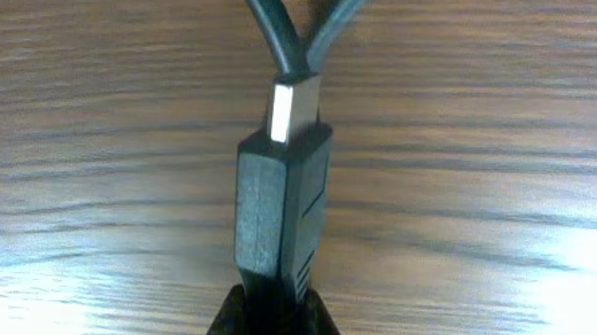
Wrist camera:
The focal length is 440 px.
Say the depth of pixel (x=79, y=203). Spell it out.
Ten centimetres
How much distance separates the camera from pixel (x=175, y=190)? Spell it out.
Ten centimetres
Checking: how far is pixel (x=200, y=316) from my camera right now? Spell it out.
Ten centimetres
How far off is pixel (x=200, y=316) from pixel (x=79, y=203)? Spell it out.
Four centimetres
Report the point-to-point distance between pixel (x=322, y=131) and pixel (x=251, y=225). Spell it out.
Two centimetres
Let me know the depth of pixel (x=525, y=75). Spell it out.
Eight centimetres
